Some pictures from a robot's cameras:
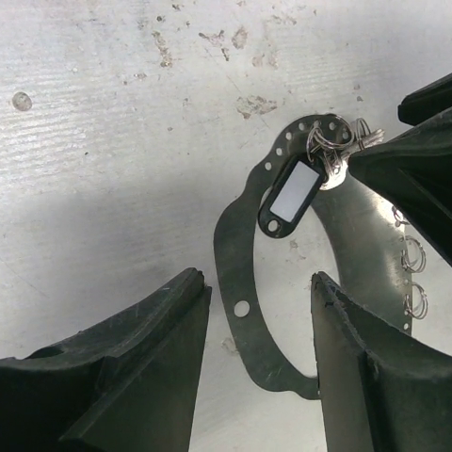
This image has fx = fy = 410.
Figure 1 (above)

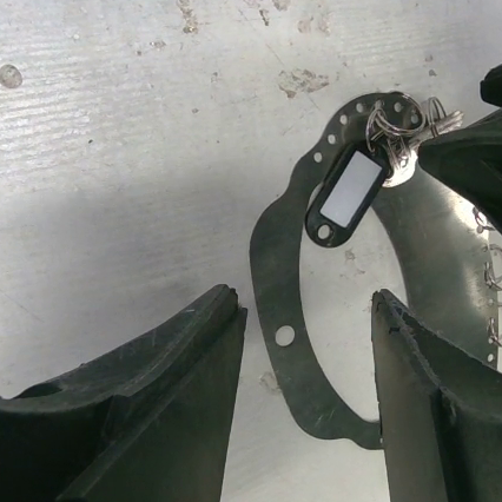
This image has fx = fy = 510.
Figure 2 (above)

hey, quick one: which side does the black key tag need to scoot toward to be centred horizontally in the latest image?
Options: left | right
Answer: left
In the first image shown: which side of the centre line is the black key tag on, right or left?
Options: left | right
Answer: right
